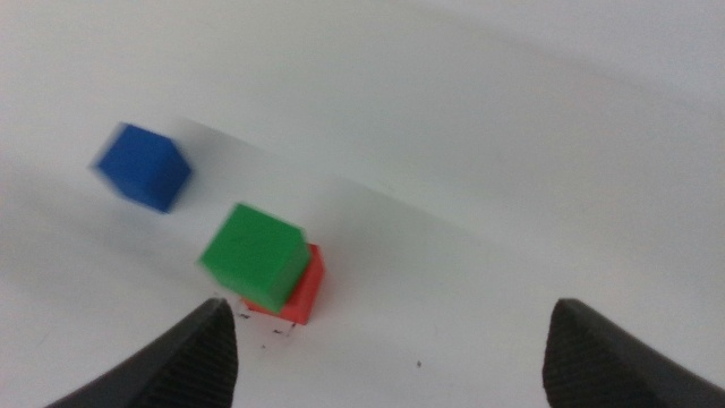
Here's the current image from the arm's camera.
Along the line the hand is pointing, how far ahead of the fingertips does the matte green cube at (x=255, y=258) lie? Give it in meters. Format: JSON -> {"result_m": 0.199}
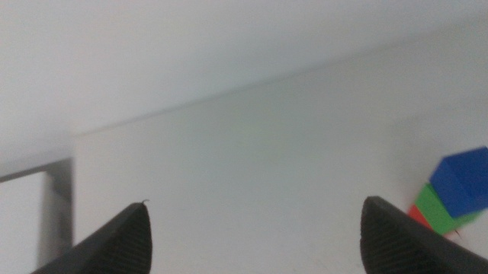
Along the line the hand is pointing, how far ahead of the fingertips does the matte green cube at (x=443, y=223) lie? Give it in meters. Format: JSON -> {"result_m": 0.240}
